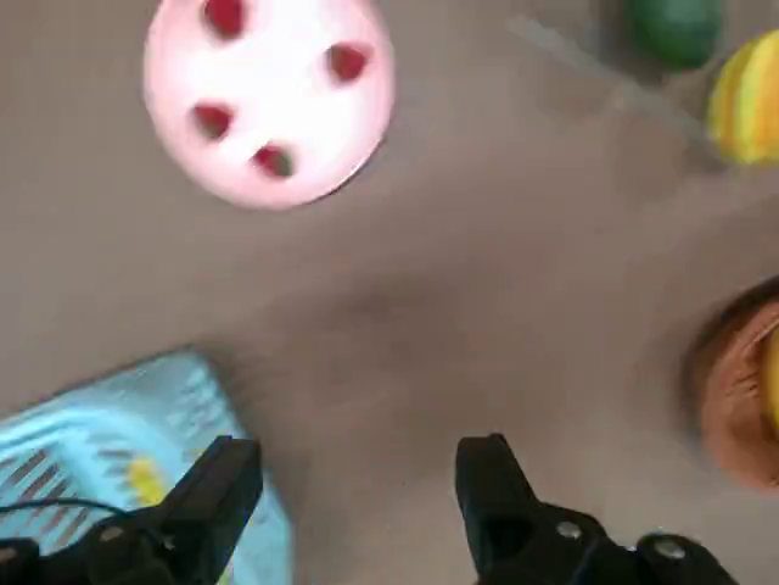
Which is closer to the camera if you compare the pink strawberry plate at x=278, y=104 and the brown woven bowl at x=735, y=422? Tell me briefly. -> Looks like the pink strawberry plate.
